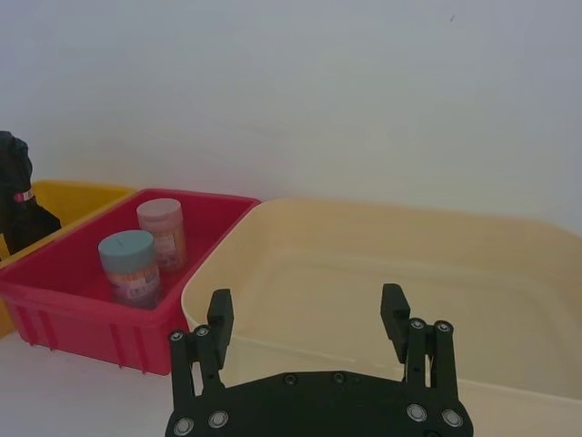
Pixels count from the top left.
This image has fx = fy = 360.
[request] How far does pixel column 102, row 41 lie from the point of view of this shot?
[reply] 44.8 cm
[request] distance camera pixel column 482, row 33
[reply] 34.1 cm
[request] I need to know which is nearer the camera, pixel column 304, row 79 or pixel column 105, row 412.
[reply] pixel column 105, row 412
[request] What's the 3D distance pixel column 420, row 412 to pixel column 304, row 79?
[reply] 37.2 cm
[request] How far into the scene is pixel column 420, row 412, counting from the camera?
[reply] 10.0 cm
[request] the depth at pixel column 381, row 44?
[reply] 36.9 cm
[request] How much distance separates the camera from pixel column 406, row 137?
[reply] 40.2 cm
